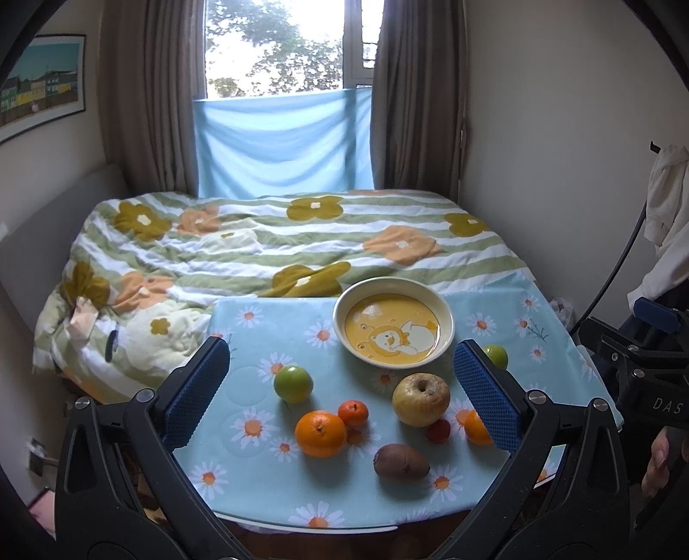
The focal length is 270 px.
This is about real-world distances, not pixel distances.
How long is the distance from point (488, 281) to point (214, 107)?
5.422 ft

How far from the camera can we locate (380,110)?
4.230ft

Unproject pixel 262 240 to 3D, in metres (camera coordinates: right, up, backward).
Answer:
(-0.317, 0.089, -1.006)

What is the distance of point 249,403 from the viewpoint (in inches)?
12.44

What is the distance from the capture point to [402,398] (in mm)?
276

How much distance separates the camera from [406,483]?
8.81 inches

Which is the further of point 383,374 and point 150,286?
point 150,286

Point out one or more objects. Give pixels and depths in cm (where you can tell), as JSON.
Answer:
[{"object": "bowl", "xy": [394, 282], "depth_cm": 48.9}, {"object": "quilt", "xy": [280, 241], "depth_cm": 100.8}, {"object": "daisy-print tablecloth", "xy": [267, 496]}]

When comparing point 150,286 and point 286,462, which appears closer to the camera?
point 286,462

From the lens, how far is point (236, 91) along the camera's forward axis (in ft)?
4.093

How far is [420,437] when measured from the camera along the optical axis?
0.276m

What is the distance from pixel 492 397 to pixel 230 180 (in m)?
1.725

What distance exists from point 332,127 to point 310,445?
5.194 feet

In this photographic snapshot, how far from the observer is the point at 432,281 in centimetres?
81.7

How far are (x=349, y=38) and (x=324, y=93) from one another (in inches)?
15.97

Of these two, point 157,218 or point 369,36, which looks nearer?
point 157,218

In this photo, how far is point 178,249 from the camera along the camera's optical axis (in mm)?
957

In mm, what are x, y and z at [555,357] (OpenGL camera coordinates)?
(385, -171, -343)
